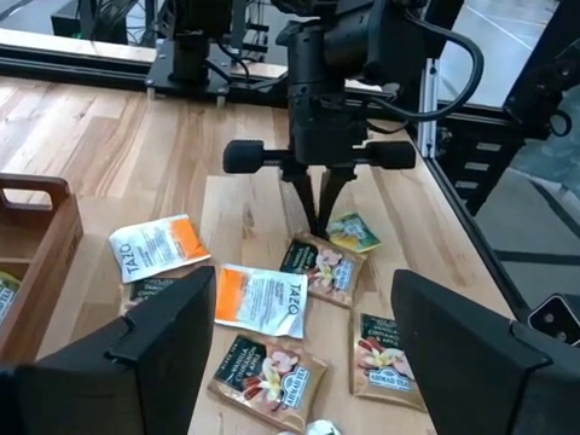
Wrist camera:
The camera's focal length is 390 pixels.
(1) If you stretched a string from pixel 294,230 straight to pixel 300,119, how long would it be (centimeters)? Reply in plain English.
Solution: The Euclidean distance from pixel 294,230 to pixel 300,119 measures 12.5 cm.
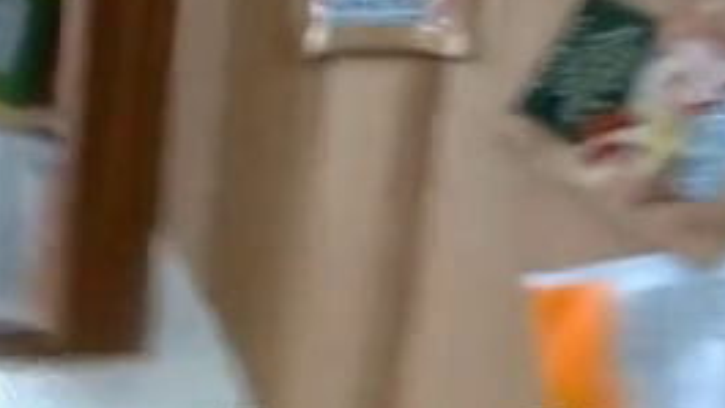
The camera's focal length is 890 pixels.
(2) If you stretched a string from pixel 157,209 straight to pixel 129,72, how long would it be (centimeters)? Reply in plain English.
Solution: The Euclidean distance from pixel 157,209 to pixel 129,72 measures 5.1 cm.
